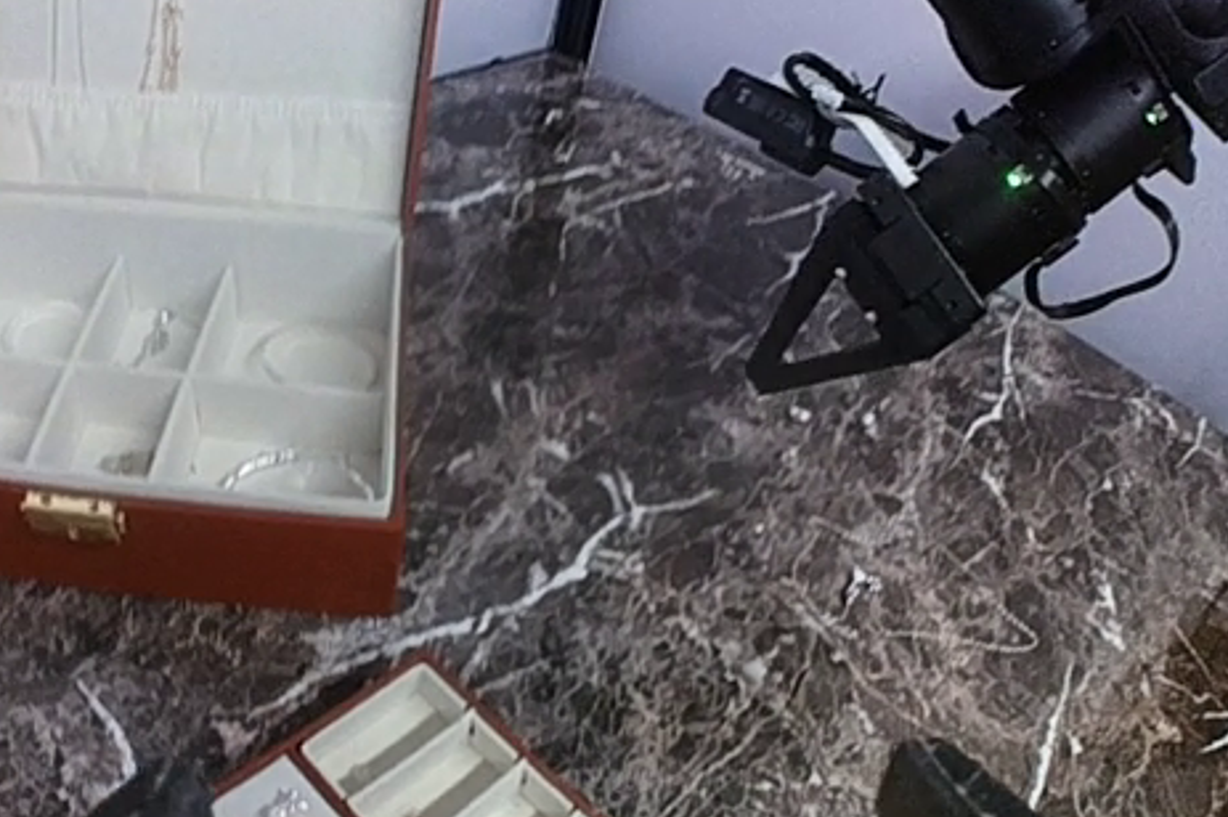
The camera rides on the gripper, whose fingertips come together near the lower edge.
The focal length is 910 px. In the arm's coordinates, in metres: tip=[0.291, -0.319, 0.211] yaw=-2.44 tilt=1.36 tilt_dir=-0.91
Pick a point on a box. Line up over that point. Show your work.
Box: pixel (125, 385)
Spot straight below the gripper: below the image
Error right in the image: about -0.147 m
Error up in the image: about 0.229 m
Image right, in the arm's axes = (cos(yaw), sin(yaw)) = (cos(-2.44), sin(-2.44)) = (-0.764, -0.645)
Image up, in the arm's axes = (-sin(yaw), cos(yaw)) = (0.645, -0.764)
Move = error right * image right + error up * image up = -0.147 * (-0.764, -0.645) + 0.229 * (0.645, -0.764) = (0.260, -0.080) m
New position = tip + move = (0.291, -0.319) + (0.260, -0.080) = (0.551, -0.399) m
Distance to move = sqrt(0.260^2 + (-0.080)^2) = 0.272 m
Already lined up (within 0.02 m)? 0.272 >= 0.02, so no
